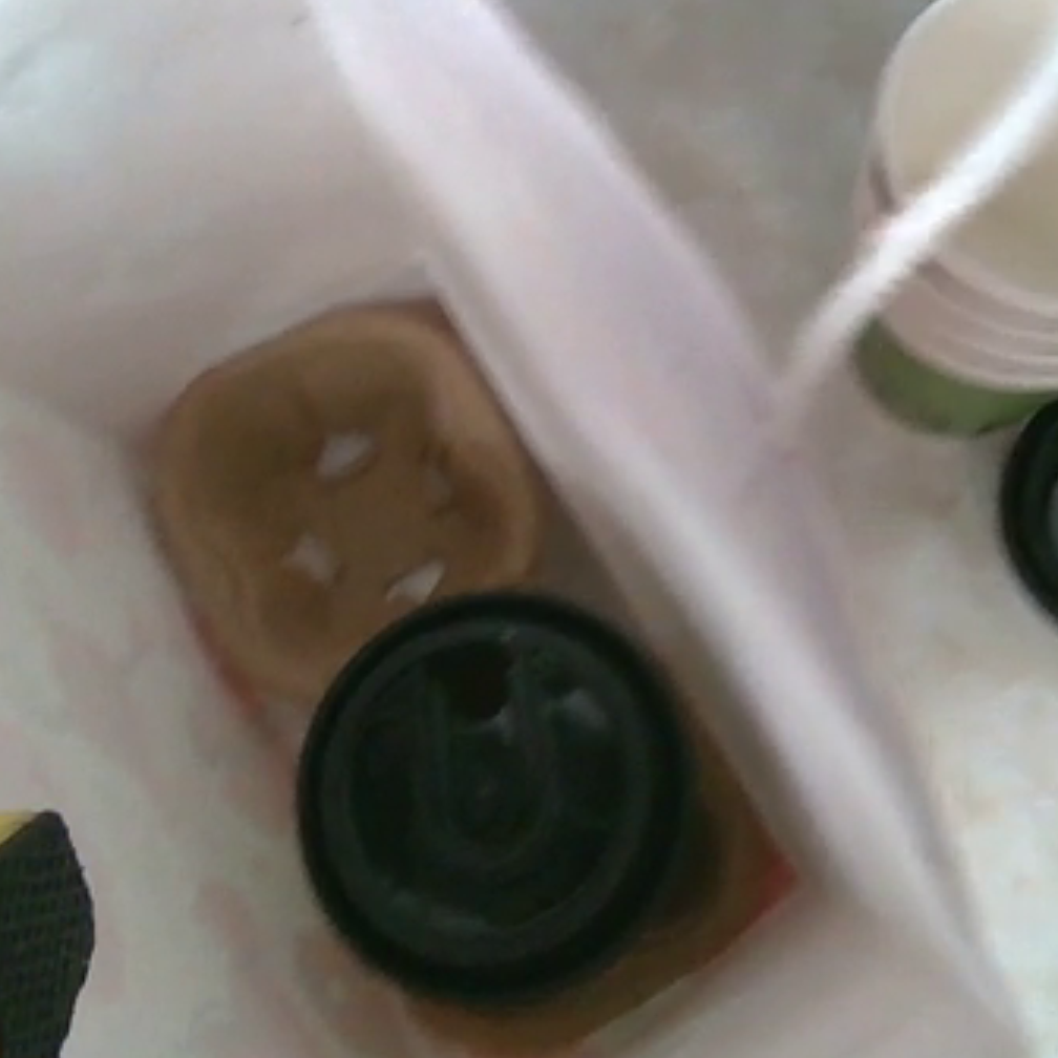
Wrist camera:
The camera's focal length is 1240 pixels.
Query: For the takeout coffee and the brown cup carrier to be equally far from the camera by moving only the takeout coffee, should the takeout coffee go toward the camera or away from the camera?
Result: away from the camera
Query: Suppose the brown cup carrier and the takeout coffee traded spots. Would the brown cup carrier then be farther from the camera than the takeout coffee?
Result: no
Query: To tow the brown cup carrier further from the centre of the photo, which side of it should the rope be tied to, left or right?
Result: left
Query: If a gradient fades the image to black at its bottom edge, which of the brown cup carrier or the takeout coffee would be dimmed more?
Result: the takeout coffee
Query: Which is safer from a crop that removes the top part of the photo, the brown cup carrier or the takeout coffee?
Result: the takeout coffee
